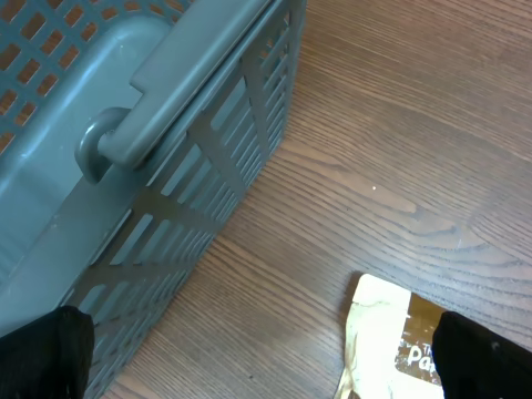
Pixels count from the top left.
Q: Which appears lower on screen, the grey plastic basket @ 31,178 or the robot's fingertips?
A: The robot's fingertips.
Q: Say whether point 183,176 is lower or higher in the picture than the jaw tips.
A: Higher.
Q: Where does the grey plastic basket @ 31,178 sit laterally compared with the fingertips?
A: 23.9cm to the left.
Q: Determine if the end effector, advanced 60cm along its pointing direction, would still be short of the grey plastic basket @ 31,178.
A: No.
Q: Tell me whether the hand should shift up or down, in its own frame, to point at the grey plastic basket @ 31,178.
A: Down.
